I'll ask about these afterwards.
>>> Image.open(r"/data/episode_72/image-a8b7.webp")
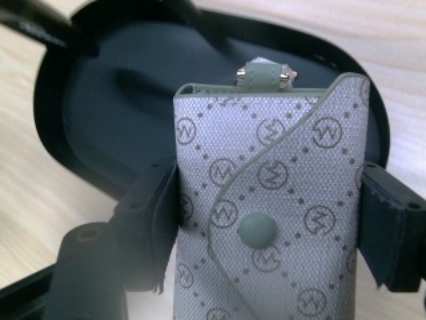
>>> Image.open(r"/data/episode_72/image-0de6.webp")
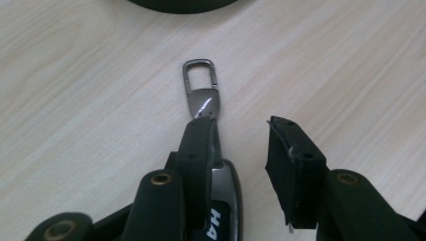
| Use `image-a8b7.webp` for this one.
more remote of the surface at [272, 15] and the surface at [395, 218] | The surface at [272, 15] |
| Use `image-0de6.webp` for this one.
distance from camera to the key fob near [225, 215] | 14.2 cm |
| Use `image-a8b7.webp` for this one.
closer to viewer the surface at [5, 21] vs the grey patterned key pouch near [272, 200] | The grey patterned key pouch near [272, 200] |
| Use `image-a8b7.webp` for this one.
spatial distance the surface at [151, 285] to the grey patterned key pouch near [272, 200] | 3.7 cm |
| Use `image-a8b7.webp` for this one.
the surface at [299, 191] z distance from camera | 7.6 cm |
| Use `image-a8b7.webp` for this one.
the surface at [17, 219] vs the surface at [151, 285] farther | The surface at [17, 219] |
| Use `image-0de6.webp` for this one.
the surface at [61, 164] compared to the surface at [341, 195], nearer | The surface at [341, 195] |
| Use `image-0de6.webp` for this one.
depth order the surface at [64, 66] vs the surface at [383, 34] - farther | The surface at [383, 34] |
